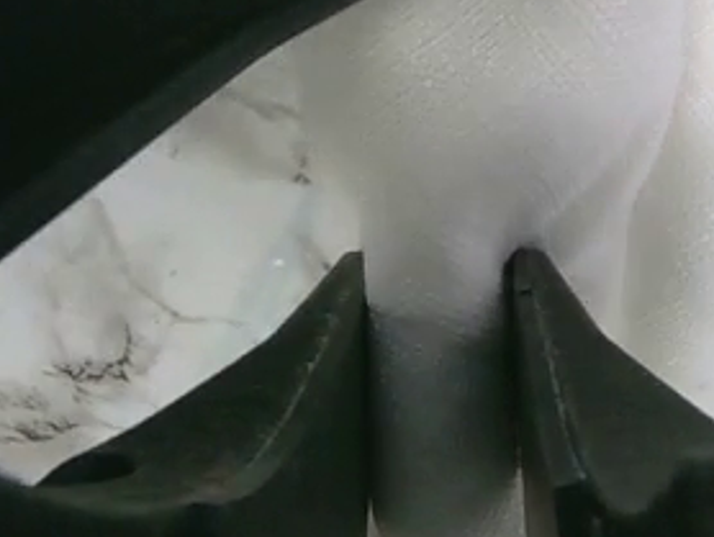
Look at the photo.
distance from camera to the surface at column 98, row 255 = 18cm.
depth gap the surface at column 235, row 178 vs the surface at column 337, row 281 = 3cm.
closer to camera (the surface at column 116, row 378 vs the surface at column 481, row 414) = The surface at column 481, row 414.
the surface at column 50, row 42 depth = 7cm.
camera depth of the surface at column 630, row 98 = 13cm.
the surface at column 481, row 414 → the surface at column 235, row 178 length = 6cm.
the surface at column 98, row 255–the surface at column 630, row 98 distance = 10cm.
